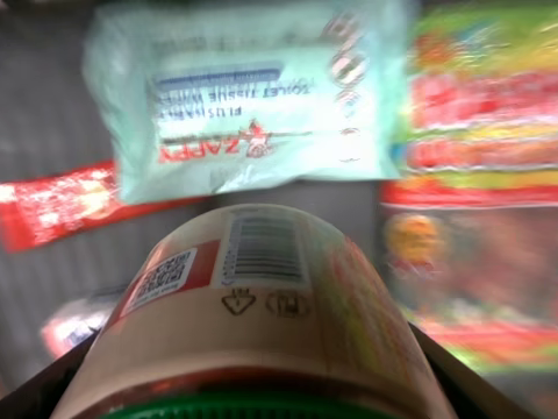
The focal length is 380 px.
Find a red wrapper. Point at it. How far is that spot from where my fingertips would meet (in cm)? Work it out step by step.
Where the fingertips would meet: at (255, 344), depth ≈ 9.5 cm
Red wrapper: at (49, 204), depth ≈ 18.3 cm
Ahead = object depth - fingertip depth = 18.3 - 9.5 = 8.8 cm
Right of the fingertips ≈ -10.1 cm
Down from the fingertips ≈ -3.7 cm
Total distance = √(ahead² + right² + down²) = √(8.8² + (-10.1)² + (-3.7)²) = 13.9 cm
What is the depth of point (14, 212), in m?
0.186
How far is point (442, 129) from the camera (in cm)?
15.6
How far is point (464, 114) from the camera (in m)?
0.154
